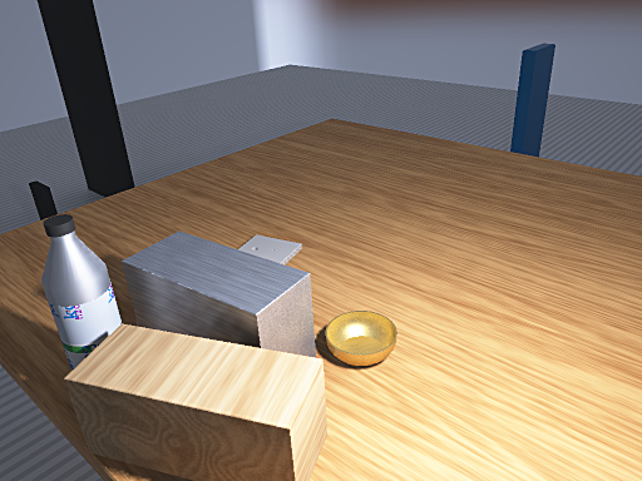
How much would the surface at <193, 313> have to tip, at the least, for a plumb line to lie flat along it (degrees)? 0
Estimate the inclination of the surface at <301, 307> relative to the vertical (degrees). 0
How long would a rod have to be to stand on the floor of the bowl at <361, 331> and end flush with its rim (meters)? 0.030
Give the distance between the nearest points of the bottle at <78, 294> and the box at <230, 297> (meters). 0.030
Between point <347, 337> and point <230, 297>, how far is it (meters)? 0.206
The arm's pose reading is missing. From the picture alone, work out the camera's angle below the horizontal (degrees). 28
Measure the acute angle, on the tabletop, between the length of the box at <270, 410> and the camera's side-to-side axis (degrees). 18
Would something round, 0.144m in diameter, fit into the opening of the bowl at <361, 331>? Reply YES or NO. NO
